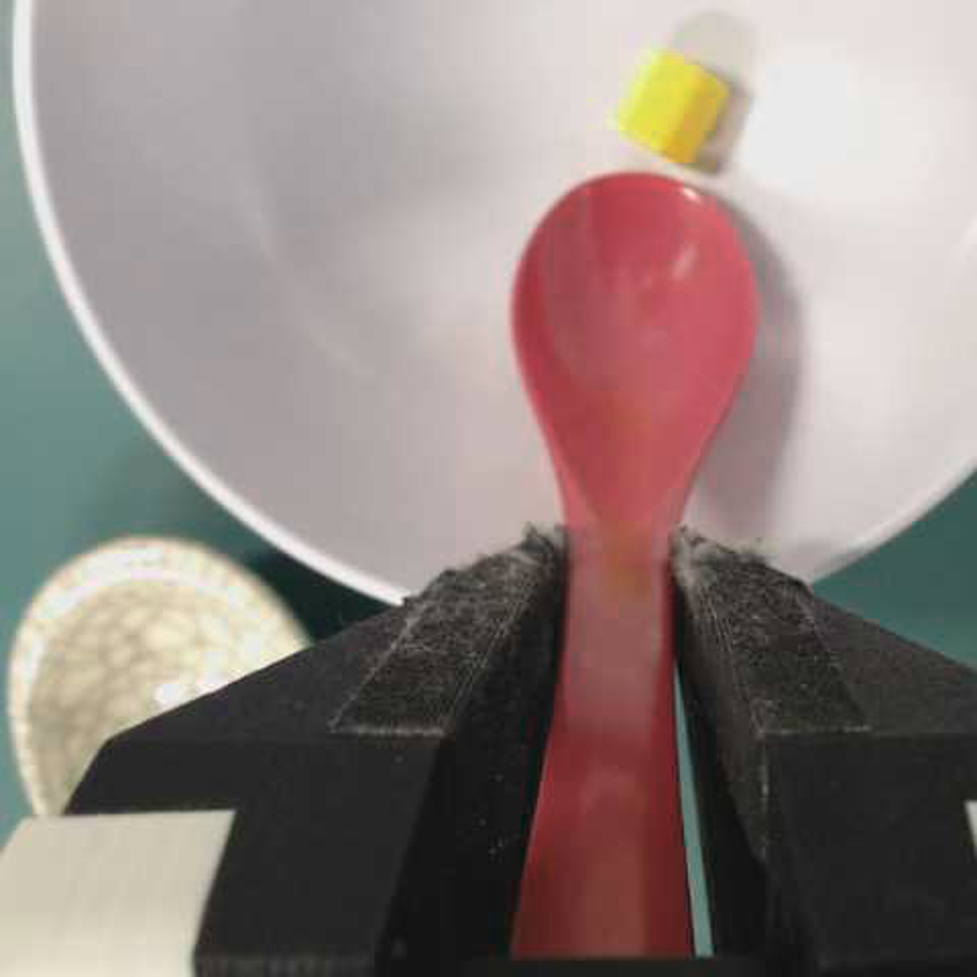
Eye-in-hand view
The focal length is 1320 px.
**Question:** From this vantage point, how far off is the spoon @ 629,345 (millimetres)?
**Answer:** Approx. 191 millimetres

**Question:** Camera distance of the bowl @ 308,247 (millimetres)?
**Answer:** Approx. 207 millimetres

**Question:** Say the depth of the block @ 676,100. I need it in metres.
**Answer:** Approx. 0.199 metres

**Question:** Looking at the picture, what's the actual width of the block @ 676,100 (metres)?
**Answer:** Approx. 0.016 metres

